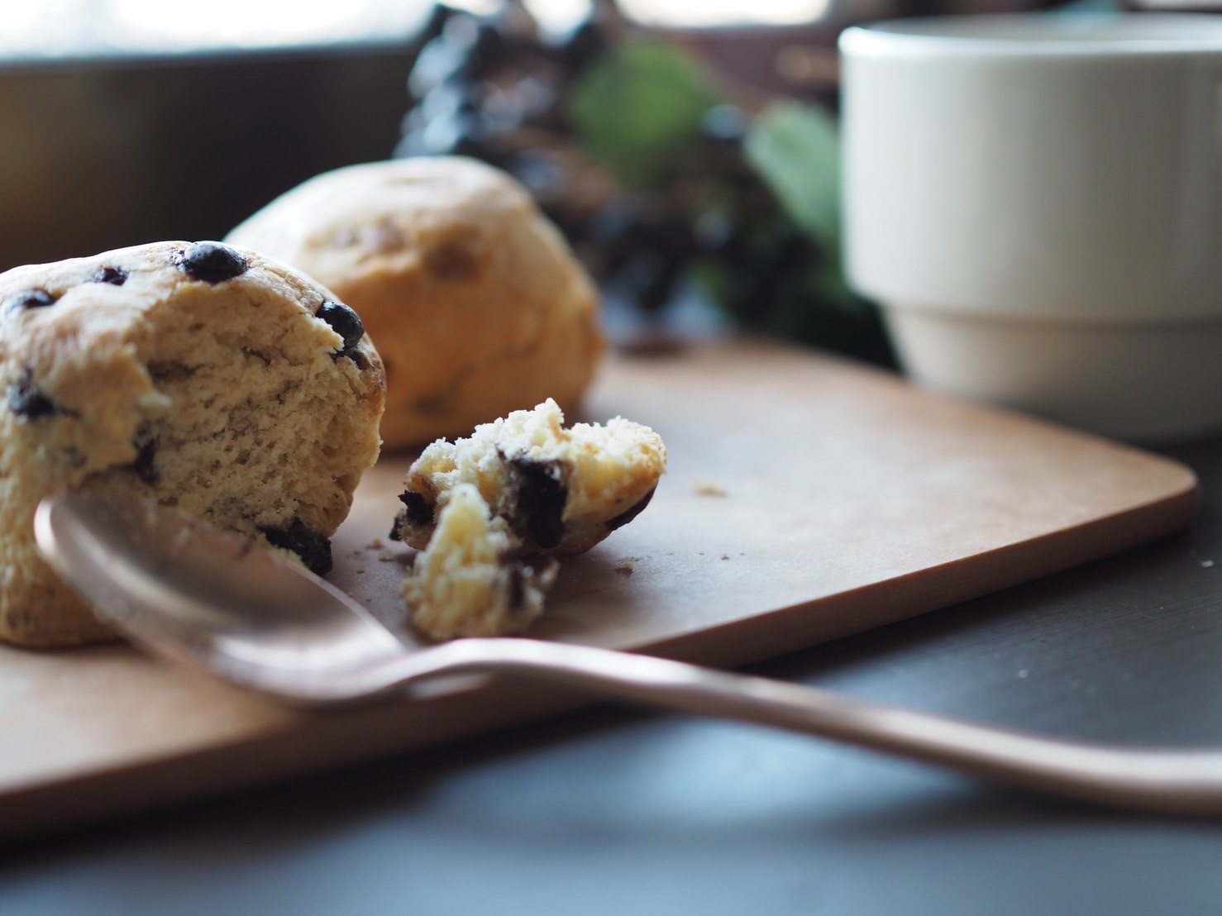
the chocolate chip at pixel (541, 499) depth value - 0.245 meters
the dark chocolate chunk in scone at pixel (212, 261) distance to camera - 0.245 meters
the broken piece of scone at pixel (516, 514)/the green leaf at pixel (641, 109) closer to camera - The broken piece of scone
